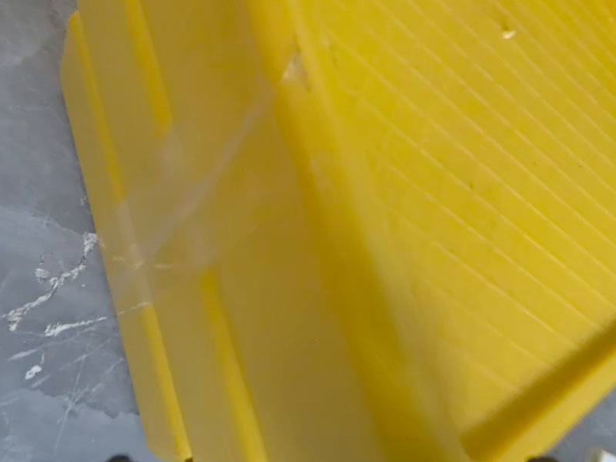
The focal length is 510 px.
Q1. the spot at pixel (40, 185) further from lens than the spot at pixel (339, 91)
Yes or no?
A1. Yes.

Q2. the spot at pixel (437, 284) further from lens than the spot at pixel (4, 223)
Yes or no?
A2. No.

Q3. the spot at pixel (486, 287) further from lens than the spot at pixel (156, 93)
Yes or no?
A3. No.

